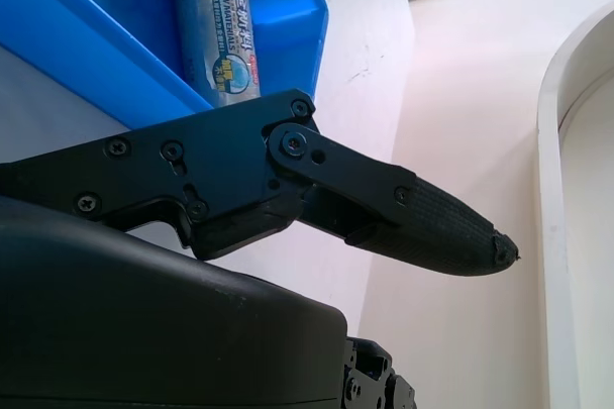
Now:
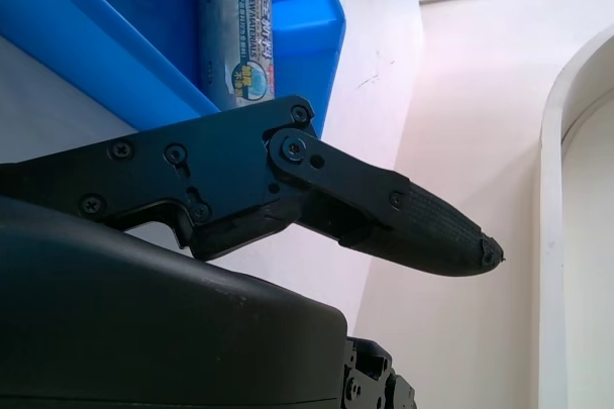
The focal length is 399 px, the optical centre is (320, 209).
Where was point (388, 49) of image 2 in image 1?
[377, 44]
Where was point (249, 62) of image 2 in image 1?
[229, 55]
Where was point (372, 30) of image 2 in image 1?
[359, 24]
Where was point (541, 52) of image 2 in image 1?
[533, 38]
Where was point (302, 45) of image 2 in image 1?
[285, 38]
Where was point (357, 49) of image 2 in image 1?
[345, 44]
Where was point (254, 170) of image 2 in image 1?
moved
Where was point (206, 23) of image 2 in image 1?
[183, 18]
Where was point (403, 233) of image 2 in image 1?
moved
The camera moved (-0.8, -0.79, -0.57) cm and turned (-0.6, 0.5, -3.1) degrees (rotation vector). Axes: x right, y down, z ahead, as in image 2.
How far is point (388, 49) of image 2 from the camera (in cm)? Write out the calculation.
Match in image 1: (377, 44)
Lens distortion: small
Corrected for the turn = (377, 44) rotated by (0.6, -0.5, 3.1) degrees = (383, 43)
Shift in y = 43 − 49 = -6 px, too small to triangulate
Depth ≈ 57.8 cm
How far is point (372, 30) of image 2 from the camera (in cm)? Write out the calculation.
Match in image 1: (359, 24)
Lens distortion: small
Corrected for the turn = (359, 24) rotated by (0.6, -0.5, 3.1) degrees = (366, 21)
Shift in y = 21 − 30 = -9 px, too small to triangulate
Depth ≈ 51.9 cm
